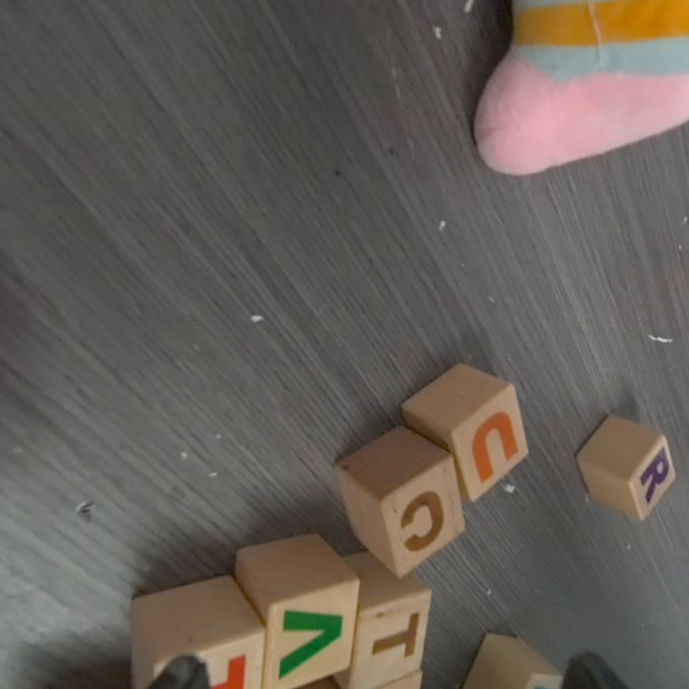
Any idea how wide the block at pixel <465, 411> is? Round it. It's about 3 centimetres across.
